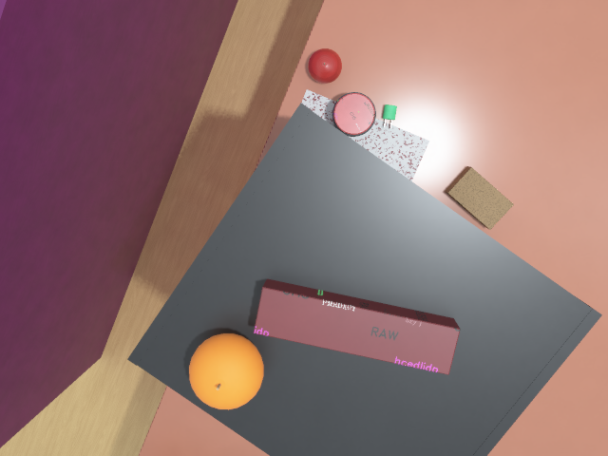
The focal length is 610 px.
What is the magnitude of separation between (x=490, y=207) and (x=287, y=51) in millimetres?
1009

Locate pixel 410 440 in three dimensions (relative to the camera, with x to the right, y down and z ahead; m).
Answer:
(0.111, 0.220, 0.632)

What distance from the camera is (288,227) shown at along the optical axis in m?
0.608

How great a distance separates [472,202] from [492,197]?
0.040 m

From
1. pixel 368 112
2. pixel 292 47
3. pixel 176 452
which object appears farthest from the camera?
pixel 292 47

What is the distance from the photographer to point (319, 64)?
1.155m

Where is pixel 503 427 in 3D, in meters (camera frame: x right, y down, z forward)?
(0.205, 0.203, 0.623)

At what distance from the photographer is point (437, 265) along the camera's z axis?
0.604m

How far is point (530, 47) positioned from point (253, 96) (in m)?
0.997

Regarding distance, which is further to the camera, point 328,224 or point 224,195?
point 224,195

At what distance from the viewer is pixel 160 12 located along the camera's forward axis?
4.393 ft

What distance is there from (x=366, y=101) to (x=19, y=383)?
1.047 meters

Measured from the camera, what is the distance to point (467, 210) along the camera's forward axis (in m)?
1.195

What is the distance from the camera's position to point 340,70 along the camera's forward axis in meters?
1.175

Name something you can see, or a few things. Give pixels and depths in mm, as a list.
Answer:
- jar (353, 114): 1125 mm
- box (479, 198): 1190 mm

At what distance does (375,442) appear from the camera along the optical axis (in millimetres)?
634

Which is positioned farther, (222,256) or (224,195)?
(224,195)

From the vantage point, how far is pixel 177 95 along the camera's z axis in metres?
1.719
